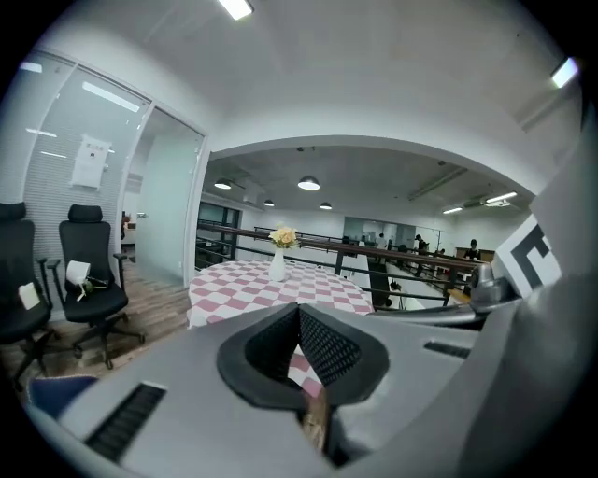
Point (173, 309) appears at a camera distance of 48 inches.
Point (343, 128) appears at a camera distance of 51 inches.
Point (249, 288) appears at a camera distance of 26 inches.
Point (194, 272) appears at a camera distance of 78 inches.
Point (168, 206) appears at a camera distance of 60 inches.
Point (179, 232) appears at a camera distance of 65 inches.
